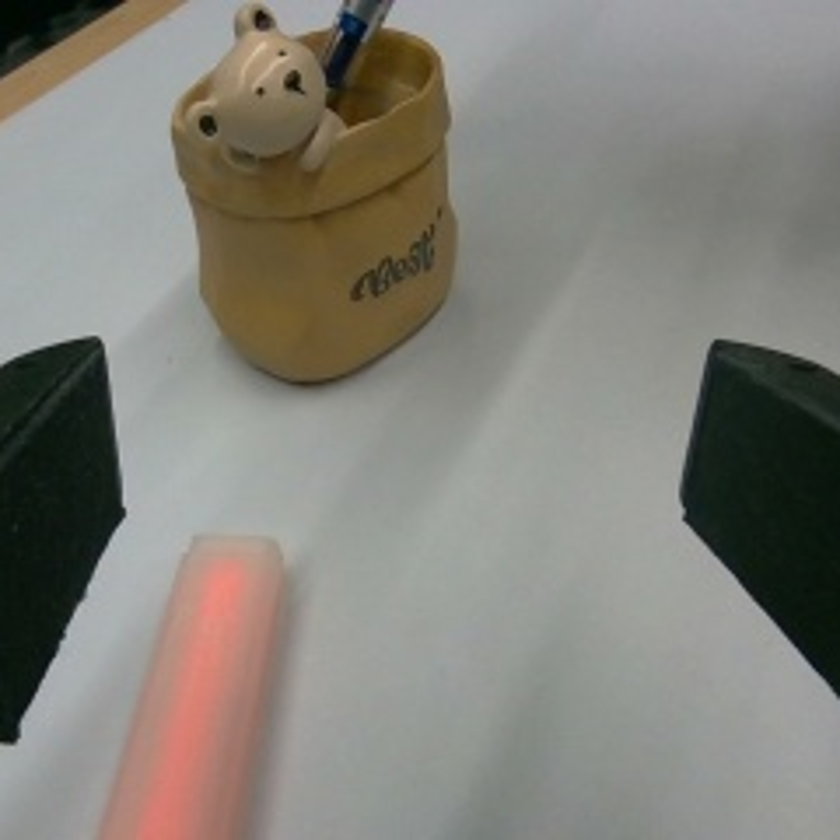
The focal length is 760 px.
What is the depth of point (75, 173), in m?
0.361
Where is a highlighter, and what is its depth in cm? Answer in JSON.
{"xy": [204, 701], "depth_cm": 16.4}
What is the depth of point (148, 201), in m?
0.333
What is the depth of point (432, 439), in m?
0.222
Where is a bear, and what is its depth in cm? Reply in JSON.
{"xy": [260, 92], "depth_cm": 17.0}
